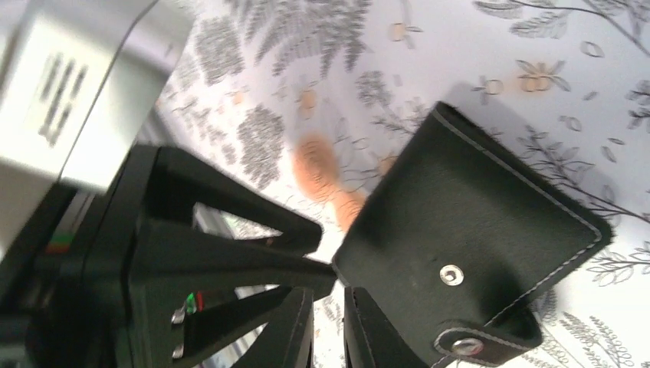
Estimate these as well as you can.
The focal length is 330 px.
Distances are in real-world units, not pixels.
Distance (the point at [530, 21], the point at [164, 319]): 159 mm
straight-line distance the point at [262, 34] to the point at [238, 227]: 156 mm
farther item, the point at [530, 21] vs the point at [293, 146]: the point at [293, 146]
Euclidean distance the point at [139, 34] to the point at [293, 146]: 151 mm
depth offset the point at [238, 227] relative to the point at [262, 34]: 67 mm
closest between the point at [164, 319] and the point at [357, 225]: the point at [164, 319]
